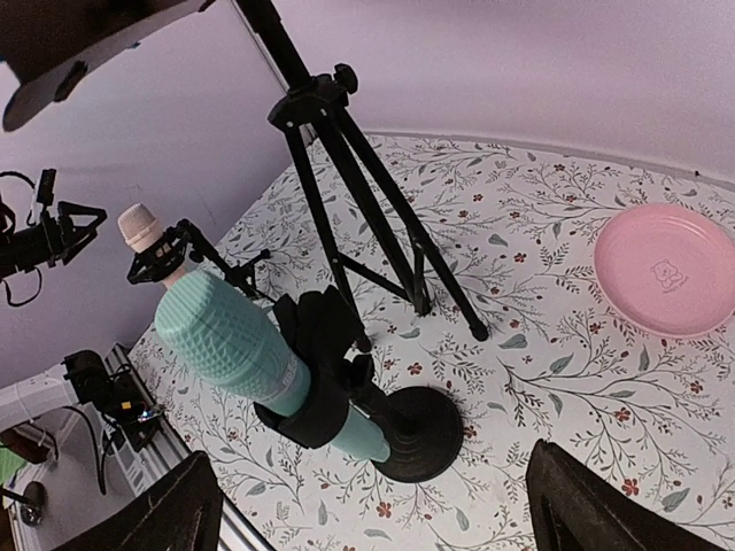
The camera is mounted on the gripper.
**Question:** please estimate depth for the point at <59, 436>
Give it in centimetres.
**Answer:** Close to 63.9 centimetres.

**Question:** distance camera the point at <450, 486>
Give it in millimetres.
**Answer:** 352 millimetres.

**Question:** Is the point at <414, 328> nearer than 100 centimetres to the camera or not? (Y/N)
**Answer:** Y

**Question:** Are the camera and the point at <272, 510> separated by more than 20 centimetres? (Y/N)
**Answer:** Y

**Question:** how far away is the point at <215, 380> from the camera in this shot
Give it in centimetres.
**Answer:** It's roughly 16.2 centimetres from the lens.

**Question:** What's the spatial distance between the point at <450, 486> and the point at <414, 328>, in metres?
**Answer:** It's about 0.204 metres.

